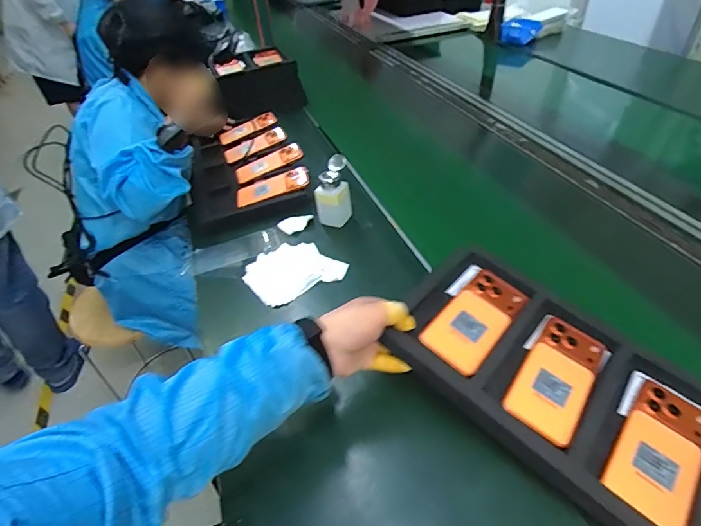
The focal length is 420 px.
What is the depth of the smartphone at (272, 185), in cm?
89.4
